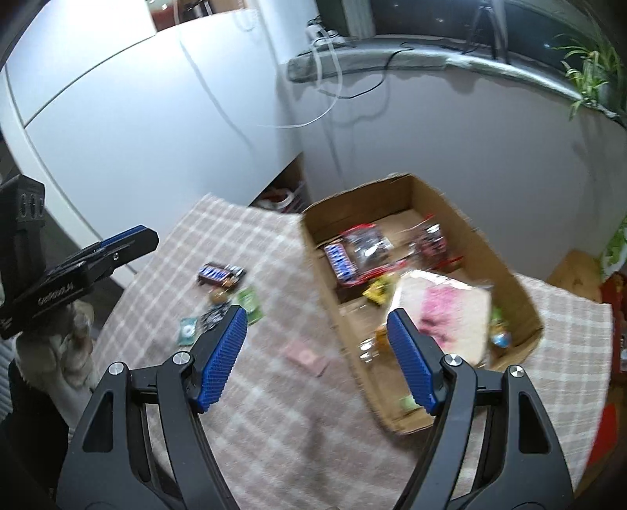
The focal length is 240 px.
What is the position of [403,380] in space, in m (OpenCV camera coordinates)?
(0.085, 0.126, 0.194)

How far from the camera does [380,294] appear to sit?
0.811ft

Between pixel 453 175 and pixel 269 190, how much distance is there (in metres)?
0.616

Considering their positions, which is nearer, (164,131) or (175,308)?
(175,308)

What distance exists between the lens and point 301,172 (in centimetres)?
85.2

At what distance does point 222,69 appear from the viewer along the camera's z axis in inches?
16.49

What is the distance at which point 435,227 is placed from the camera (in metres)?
0.253

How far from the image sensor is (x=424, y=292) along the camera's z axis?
202mm

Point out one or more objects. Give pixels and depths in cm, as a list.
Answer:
- beige checked cloth [274,392]: 21.7 cm
- flat pink packet [308,357]: 23.4 cm
- green packet [251,302]: 29.1 cm
- blue-wrapped pack [341,261]: 26.9 cm
- open cardboard box [510,275]: 17.5 cm

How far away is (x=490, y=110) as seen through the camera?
363 mm

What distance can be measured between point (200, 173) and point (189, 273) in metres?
0.253

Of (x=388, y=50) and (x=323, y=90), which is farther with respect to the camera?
(x=323, y=90)

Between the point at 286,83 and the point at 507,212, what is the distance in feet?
2.396

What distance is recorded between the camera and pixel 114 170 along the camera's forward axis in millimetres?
308

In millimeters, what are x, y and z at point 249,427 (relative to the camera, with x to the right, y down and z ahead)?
(-67, 186, 194)

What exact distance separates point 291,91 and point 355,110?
0.667 feet

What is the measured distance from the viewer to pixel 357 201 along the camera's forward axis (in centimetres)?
30.5
